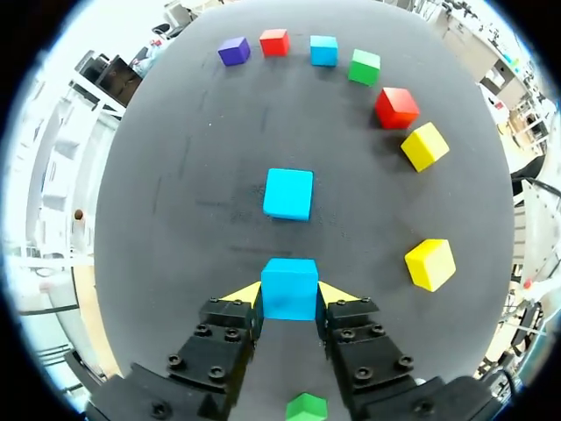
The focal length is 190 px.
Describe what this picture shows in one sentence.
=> A robot gripper holds a blue cube above a dark grey table with colourful cubes scattered on it.
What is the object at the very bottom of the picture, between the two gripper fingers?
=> A green cube
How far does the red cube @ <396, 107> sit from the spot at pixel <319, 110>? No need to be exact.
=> 7 centimeters
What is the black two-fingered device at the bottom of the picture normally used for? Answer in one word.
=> Gripping
